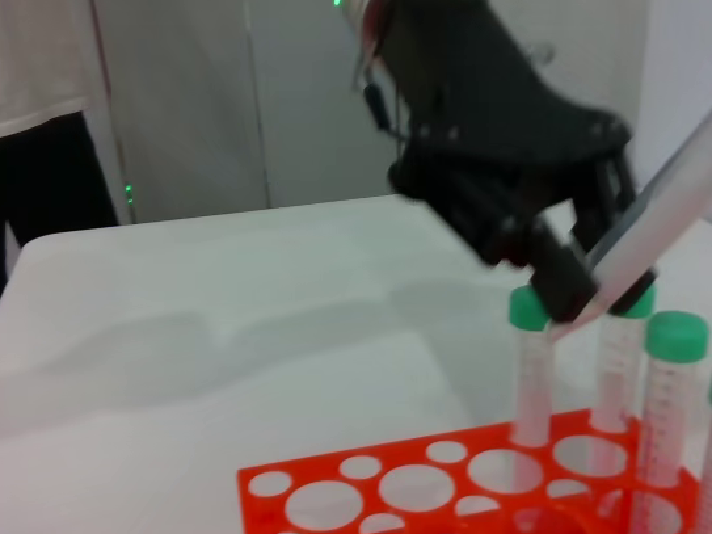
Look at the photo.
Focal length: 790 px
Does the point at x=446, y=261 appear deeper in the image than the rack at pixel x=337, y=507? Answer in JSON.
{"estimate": true}
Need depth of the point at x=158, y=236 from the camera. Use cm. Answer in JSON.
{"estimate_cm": 74.4}
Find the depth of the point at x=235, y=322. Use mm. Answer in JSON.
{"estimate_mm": 585}
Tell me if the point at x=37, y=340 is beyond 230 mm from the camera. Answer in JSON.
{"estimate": true}
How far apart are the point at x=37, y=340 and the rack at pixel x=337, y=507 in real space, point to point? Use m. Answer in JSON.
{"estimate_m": 0.284}
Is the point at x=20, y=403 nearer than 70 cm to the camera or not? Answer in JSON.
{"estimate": true}
